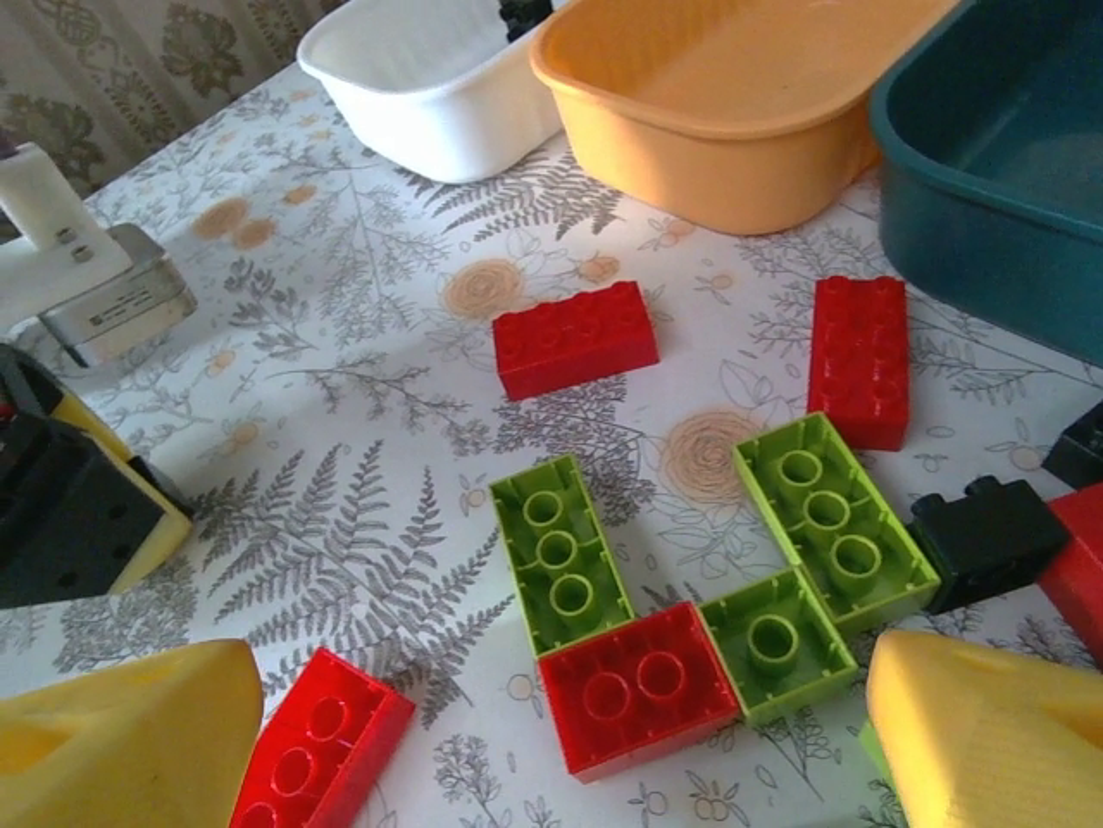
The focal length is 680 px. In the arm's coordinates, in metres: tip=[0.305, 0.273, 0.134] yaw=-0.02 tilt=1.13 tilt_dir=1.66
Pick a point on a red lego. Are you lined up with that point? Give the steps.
Red lego: pixel (638, 690)
Where the gripper would land if lowered vertically: (661, 807)
Error right in the picture ≈ -0.001 m
Error up in the picture ≈ 0.026 m
Picture right, in the arm's axes = (cos(yaw), sin(yaw)) = (cos(-0.02), sin(-0.02)) = (1.000, -0.020)
Picture up, in the arm's axes = (-sin(yaw), cos(yaw)) = (0.020, 1.000)
Move = error right × picture right + error up × picture up = -0.001 × (1.000, -0.020) + 0.026 × (0.020, 1.000) = (0.000, 0.026) m
Target = tip + move = (0.305, 0.273) + (0.000, 0.026) = (0.305, 0.299) m
Distance to move = √(0.000² + 0.026²) = 0.026 m
Lined up (within 0.02 m)? 0.026 ≥ 0.02, so no
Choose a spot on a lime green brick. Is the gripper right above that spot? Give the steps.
Lime green brick: pixel (836, 530)
Where the gripper would land if lowered vertically: (661, 807)
Error right in the picture ≈ 0.062 m
Error up in the picture ≈ 0.064 m
Picture right, in the arm's axes = (cos(yaw), sin(yaw)) = (cos(-0.02), sin(-0.02)) = (1.000, -0.020)
Picture up, in the arm's axes = (-sin(yaw), cos(yaw)) = (0.020, 1.000)
Move = error right × picture right + error up × picture up = 0.062 × (1.000, -0.020) + 0.064 × (0.020, 1.000) = (0.063, 0.063) m
Target = tip + move = (0.305, 0.273) + (0.063, 0.063) = (0.368, 0.336) m
Distance to move = √(0.063² + 0.063²) = 0.089 m
Lined up (within 0.02 m)? 0.089 ≥ 0.02, so no
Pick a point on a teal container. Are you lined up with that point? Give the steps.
Teal container: pixel (986, 116)
Where the gripper would land if lowered vertically: (661, 807)
Error right in the picture ≈ 0.180 m
Error up in the picture ≈ 0.259 m
Picture right, in the arm's axes = (cos(yaw), sin(yaw)) = (cos(-0.02), sin(-0.02)) = (1.000, -0.020)
Picture up, in the arm's axes = (-sin(yaw), cos(yaw)) = (0.020, 1.000)
Move = error right × picture right + error up × picture up = 0.180 × (1.000, -0.020) + 0.259 × (0.020, 1.000) = (0.185, 0.255) m
Target = tip + move = (0.305, 0.273) + (0.185, 0.255) = (0.490, 0.528) m
Distance to move = √(0.185² + 0.255²) = 0.315 m
Lined up (within 0.02 m)? 0.315 ≥ 0.02, so no
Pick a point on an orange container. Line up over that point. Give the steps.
Orange container: pixel (741, 133)
Where the gripper would land if lowered vertically: (661, 807)
Error right in the picture ≈ 0.061 m
Error up in the picture ≈ 0.201 m
Picture right, in the arm's axes = (cos(yaw), sin(yaw)) = (cos(-0.02), sin(-0.02)) = (1.000, -0.020)
Picture up, in the arm's axes = (-sin(yaw), cos(yaw)) = (0.020, 1.000)
Move = error right × picture right + error up × picture up = 0.061 × (1.000, -0.020) + 0.201 × (0.020, 1.000) = (0.065, 0.200) m
Target = tip + move = (0.305, 0.273) + (0.065, 0.200) = (0.370, 0.473) m
Distance to move = √(0.065² + 0.200²) = 0.210 m
Already lined up (within 0.02 m)? 0.210 ≥ 0.02, so no
